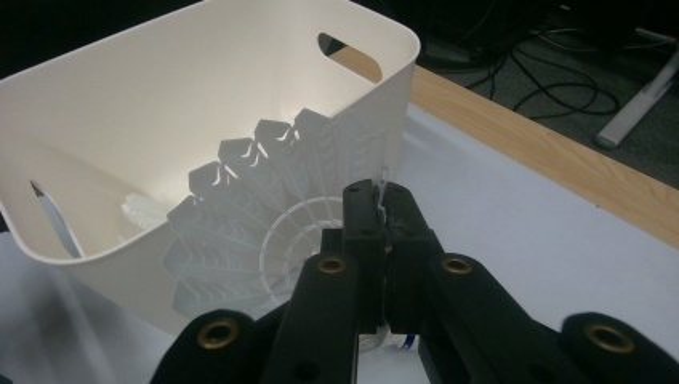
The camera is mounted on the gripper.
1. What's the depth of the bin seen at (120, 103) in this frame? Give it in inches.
11.1 in
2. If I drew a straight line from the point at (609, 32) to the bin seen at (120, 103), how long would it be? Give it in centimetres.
182.4 cm
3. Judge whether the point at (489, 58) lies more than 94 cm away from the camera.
Yep
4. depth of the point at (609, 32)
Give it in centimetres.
142.7 cm
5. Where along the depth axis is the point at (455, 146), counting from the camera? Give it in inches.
15.0 in
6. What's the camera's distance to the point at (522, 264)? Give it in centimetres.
29.2 cm
